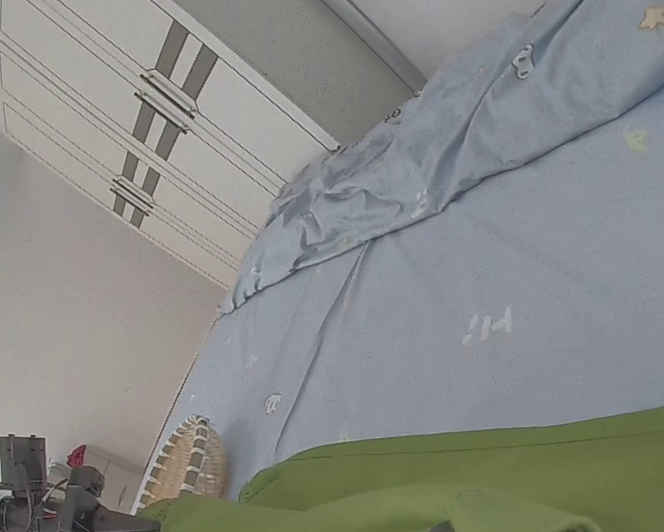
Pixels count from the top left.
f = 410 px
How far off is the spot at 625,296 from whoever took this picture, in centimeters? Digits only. 23.0
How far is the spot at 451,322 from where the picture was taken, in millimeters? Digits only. 378
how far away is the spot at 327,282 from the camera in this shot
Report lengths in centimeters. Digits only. 72.5
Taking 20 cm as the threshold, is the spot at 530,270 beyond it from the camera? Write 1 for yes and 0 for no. 1
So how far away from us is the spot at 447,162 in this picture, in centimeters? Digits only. 53.2
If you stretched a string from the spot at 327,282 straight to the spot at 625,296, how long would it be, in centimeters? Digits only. 53.5
